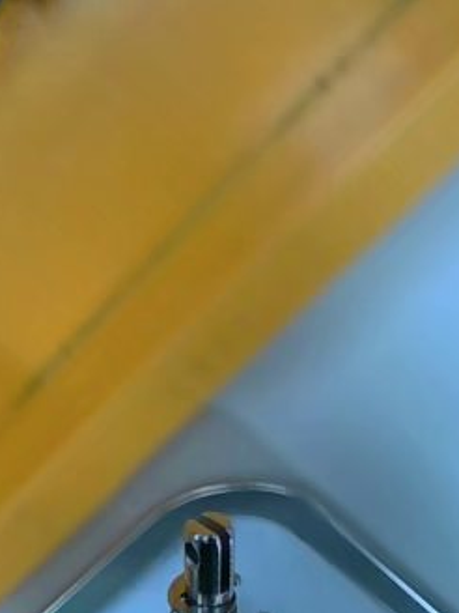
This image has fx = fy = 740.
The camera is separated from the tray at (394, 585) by 25.2 cm.
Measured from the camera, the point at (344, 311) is 22.9 cm away.
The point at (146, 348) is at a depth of 15.9 cm.
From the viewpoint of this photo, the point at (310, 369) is 23.4 cm away.
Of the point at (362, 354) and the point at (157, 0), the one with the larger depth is the point at (362, 354).
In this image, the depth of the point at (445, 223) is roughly 22.3 cm.
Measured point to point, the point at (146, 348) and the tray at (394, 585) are 15.0 cm apart.
